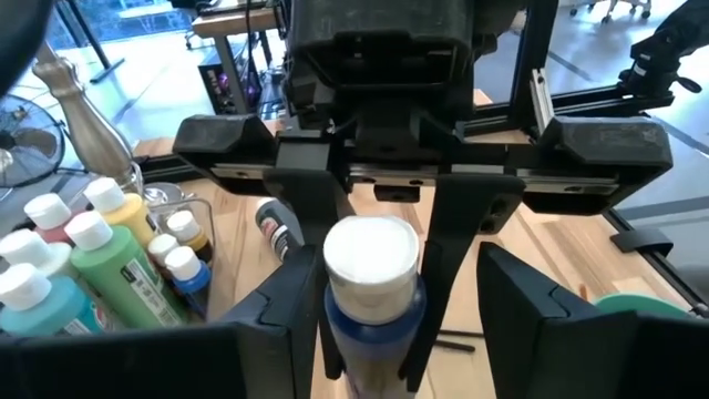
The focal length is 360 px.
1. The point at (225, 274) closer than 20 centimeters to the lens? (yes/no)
No
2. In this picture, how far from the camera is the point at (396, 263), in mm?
It's 92 millimeters away.
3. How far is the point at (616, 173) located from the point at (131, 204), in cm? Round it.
Approximately 39 centimeters.
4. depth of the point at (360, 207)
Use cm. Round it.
52 centimeters from the camera.
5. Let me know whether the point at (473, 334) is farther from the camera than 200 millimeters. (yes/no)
Yes
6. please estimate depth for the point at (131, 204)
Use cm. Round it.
Its depth is about 35 centimeters.
